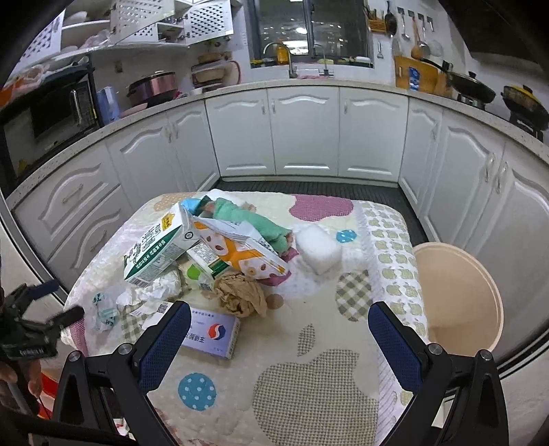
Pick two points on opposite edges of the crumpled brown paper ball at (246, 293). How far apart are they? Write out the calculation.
Actual size ≈ 4.6 cm
Endpoints: (216, 295), (263, 293)
Size in the image = √((263 - 216)² + (295 - 293)²) = 47 px
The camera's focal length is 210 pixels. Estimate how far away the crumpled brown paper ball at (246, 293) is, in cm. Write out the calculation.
Distance from the camera = focal length × actual size / size in the image = 210 × 4.6 / 47 = 20.6 cm
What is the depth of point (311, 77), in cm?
101.4
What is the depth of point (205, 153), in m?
1.341
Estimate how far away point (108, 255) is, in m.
0.333
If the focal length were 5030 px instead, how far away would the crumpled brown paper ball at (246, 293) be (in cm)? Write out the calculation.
Distance from the camera = focal length × actual size / size in the image = 5030 × 4.6 / 47 = 492.3 cm
